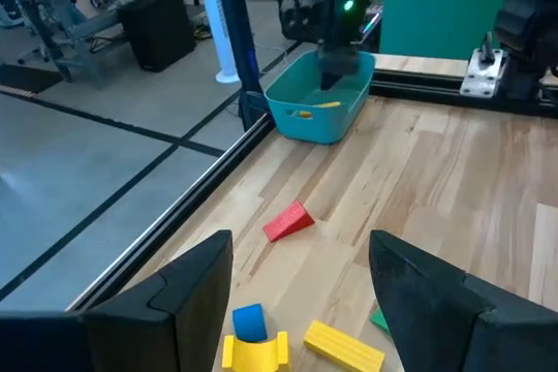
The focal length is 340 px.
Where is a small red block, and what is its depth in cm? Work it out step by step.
Pixel: (293, 220)
Opposite edges: (268, 236), (306, 211)
Size in pixels = sqrt((306 - 268)^2 + (236 - 211)^2) = 45 px
Physical size ≈ 5.9 cm
Distance = focal length * physical size / size in pixels = 340 * 5.9 / 45 = 44.6 cm
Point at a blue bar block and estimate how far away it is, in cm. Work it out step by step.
Pixel: (247, 315)
Opposite edges: (233, 327), (264, 321)
Size in pixels = sqrt((264 - 233)^2 + (327 - 321)^2) = 32 px
Physical size ≈ 3.1 cm
Distance = focal length * physical size / size in pixels = 340 * 3.1 / 32 = 32.9 cm
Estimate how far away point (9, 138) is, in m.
2.693
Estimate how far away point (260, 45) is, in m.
3.169
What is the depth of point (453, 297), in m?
0.066
